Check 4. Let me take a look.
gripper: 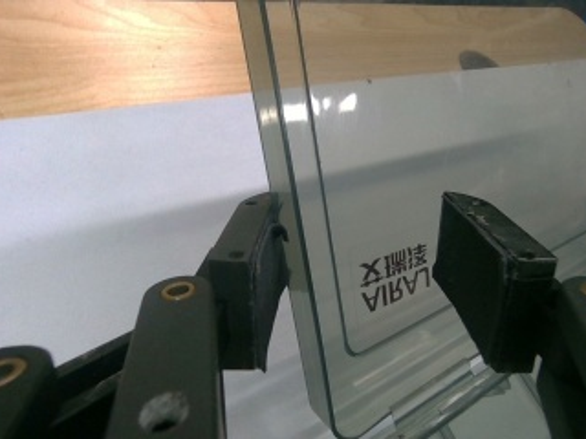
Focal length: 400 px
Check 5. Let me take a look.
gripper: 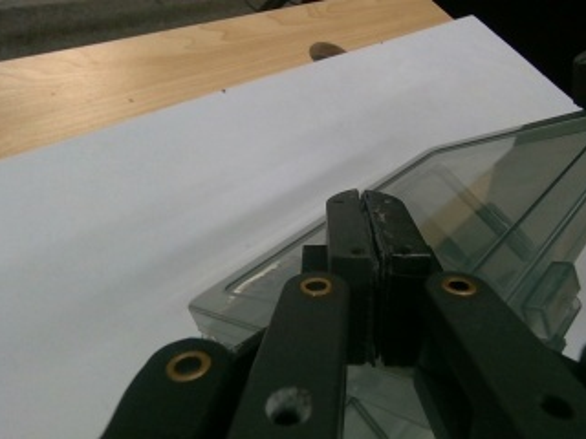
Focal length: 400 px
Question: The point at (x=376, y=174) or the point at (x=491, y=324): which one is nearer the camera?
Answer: The point at (x=491, y=324).

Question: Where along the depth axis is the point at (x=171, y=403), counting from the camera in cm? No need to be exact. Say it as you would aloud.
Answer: Five centimetres.

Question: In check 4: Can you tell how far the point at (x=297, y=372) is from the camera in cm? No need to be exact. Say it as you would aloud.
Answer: Fourteen centimetres.

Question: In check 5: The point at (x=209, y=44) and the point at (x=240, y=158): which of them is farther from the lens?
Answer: The point at (x=209, y=44).

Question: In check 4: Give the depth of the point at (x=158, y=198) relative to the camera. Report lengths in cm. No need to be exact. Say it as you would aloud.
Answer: Sixteen centimetres.

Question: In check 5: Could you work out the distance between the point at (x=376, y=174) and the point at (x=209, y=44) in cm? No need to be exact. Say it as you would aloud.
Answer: Twenty centimetres.

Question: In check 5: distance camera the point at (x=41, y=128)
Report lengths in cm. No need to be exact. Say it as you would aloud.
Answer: Twenty-eight centimetres.

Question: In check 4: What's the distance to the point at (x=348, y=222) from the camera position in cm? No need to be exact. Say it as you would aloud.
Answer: Thirteen centimetres.

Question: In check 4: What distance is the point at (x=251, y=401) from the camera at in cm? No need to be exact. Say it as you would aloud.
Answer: Thirteen centimetres.

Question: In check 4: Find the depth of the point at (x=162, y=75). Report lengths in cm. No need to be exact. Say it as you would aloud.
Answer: Twenty-two centimetres.

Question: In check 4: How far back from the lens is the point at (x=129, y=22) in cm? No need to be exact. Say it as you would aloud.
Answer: Twenty-three centimetres.

